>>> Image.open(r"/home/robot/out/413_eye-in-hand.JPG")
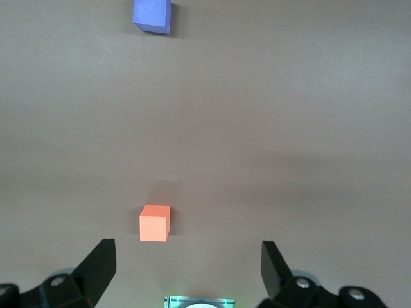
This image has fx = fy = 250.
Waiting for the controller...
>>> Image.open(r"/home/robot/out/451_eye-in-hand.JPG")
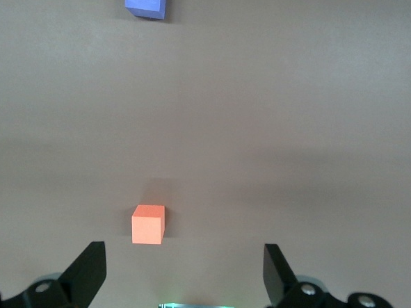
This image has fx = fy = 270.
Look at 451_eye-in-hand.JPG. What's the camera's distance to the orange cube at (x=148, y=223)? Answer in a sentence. The orange cube at (x=148, y=223) is at a depth of 56.6 centimeters.
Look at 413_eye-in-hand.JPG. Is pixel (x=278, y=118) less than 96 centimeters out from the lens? yep
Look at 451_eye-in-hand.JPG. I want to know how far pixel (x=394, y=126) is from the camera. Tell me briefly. Along the camera's viewing axis, pixel (x=394, y=126) is 57.7 centimeters out.
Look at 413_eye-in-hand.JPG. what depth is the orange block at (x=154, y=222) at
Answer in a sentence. The z-distance from the camera to the orange block at (x=154, y=222) is 56.5 centimeters.
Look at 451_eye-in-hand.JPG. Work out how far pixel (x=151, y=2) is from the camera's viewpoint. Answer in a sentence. The estimated depth of pixel (x=151, y=2) from the camera is 45.7 centimeters.
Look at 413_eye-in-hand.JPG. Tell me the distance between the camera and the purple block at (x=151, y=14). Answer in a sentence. Looking through the camera, the purple block at (x=151, y=14) is about 45.8 centimeters away.
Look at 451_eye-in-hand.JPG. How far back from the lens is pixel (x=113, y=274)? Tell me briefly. Pixel (x=113, y=274) is at a depth of 66.2 centimeters.
